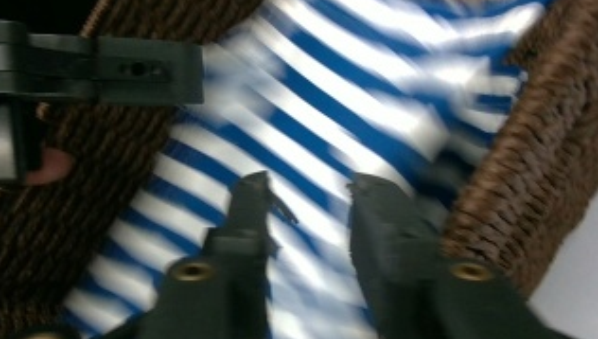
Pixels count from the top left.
Prompt: Which has the lower depth value, the spot at (214, 44) or the basket wall @ (557, 97)?
(A) the spot at (214, 44) (B) the basket wall @ (557, 97)
Response: B

Prompt: What depth does the camera see the spot at (127, 330) at?
(A) 5.9 cm (B) 11.7 cm
Response: A

Prompt: Would you say the spot at (511, 152) is behind the spot at (165, 133), depth-wise, from the camera's view?
(A) No (B) Yes
Response: A

Prompt: The spot at (511, 152) from the basket wall @ (557, 97), distance? Give it in cm.
Response: 1.6 cm.

Prompt: which of the spot at (555, 135) and the spot at (498, 317) does the camera see from farther away
(A) the spot at (498, 317) (B) the spot at (555, 135)
Response: B

